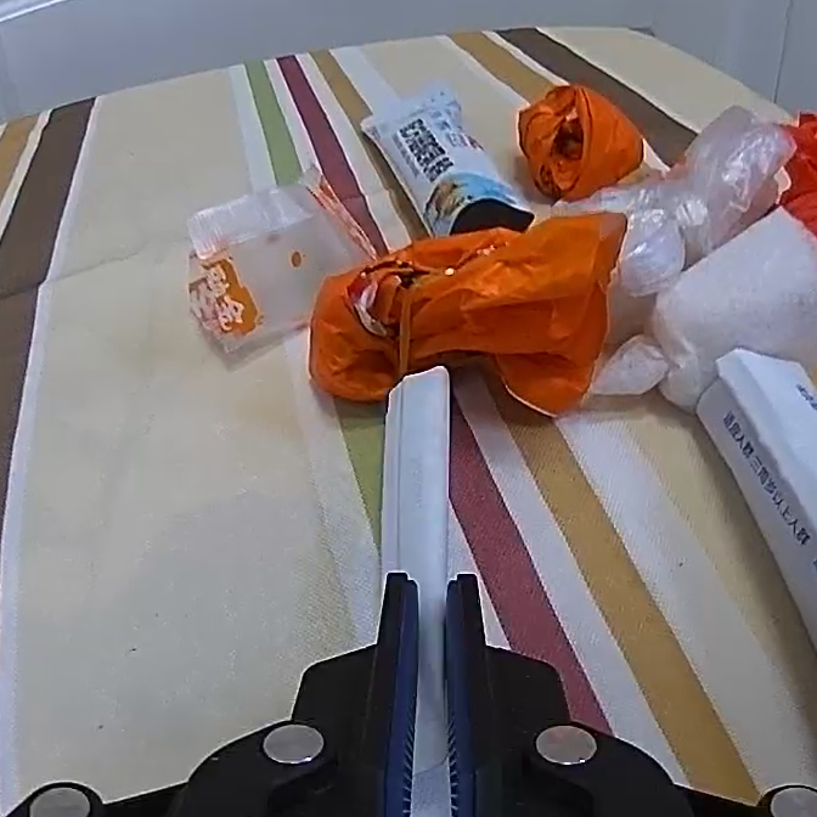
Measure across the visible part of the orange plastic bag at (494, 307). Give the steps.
Physical size ~ 7.0 cm
Endpoints: (318, 295), (607, 315)
Size in pixels = sqrt((607 - 318)**2 + (315 - 295)**2) = 290 px
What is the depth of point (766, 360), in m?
0.172
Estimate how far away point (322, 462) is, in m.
0.188
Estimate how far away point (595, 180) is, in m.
0.255
